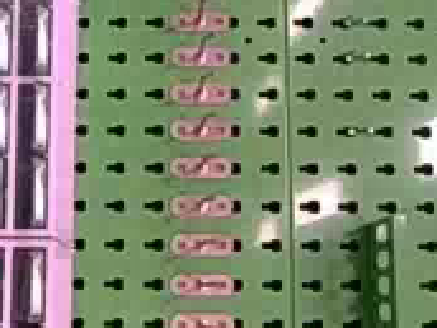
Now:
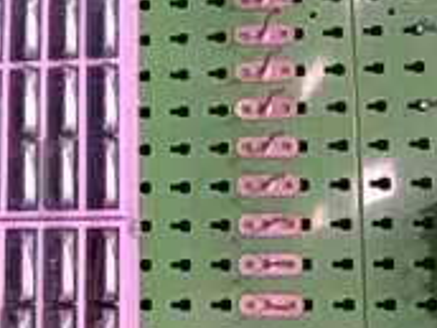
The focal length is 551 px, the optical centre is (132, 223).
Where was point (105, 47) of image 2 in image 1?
[37, 65]
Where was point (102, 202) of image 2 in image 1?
[30, 222]
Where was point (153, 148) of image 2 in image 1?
[89, 167]
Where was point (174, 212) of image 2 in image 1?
[108, 231]
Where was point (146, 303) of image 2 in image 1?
[78, 323]
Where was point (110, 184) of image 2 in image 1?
[38, 204]
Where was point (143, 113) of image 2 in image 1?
[80, 131]
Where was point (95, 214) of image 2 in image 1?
[22, 234]
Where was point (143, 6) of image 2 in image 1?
[82, 24]
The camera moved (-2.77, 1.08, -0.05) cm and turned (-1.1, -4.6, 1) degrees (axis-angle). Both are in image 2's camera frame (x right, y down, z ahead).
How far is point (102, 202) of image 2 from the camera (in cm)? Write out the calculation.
Match in image 1: (30, 222)
Lens distortion: small
Without the rotation = (30, 222) rotated by (1.1, 4.6, -1) degrees = (75, 213)
Shift in x = 75 - 102 = -27 px
Pixels from centre = 75 - 132 = -57 px
Depth = (focal length * move right - pixels from centre * move ahead) / shift = (551 * (-2.77) - (-57) * (-0.05)) / (-27) = (-1526.27 - 2.85) / (-27) = -1529.12 / (-27) = 56.6 cm
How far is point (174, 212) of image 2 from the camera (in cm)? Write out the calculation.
Match in image 1: (108, 231)
Lens distortion: small
Without the rotation = (108, 231) rotated by (1.1, 4.6, -1) degrees = (152, 220)
Shift in x = 152 - 174 = -22 px
Pixels from centre = 152 - 132 = 20 px
Depth = (focal length * move right - pixels from centre * move ahead) / shift = (551 * (-2.77) - 20 * (-0.05)) / (-22) = (-1526.27 - (-1)) / (-22) = -1525.27 / (-22) = 69.3 cm
